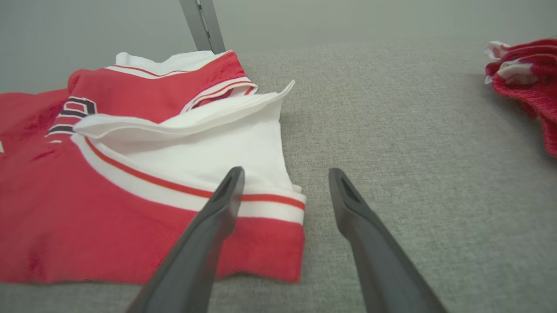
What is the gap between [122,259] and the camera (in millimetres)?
106

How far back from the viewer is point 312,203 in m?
0.122

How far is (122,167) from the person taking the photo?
0.130m

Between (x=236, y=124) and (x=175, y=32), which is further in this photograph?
(x=175, y=32)

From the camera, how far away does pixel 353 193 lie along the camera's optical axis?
93 mm

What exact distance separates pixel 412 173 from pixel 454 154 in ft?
0.117

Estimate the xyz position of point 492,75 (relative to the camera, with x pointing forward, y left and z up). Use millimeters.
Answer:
(179, -188, 70)

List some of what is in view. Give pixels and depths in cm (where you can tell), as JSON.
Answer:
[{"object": "white sleeve band", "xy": [270, 204]}, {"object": "grey post", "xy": [203, 24], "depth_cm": 54.0}]

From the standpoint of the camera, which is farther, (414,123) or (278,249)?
(414,123)

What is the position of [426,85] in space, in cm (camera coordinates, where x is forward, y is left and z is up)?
(19.2, -13.5, 6.3)

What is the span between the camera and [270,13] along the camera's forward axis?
523 mm

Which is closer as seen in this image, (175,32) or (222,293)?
(222,293)

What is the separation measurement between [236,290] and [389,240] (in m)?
0.071

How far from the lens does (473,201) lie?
114 millimetres

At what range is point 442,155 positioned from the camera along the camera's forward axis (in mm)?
137

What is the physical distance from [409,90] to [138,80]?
265 millimetres

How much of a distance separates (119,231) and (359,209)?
12.3 centimetres

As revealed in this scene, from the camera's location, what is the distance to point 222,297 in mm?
97
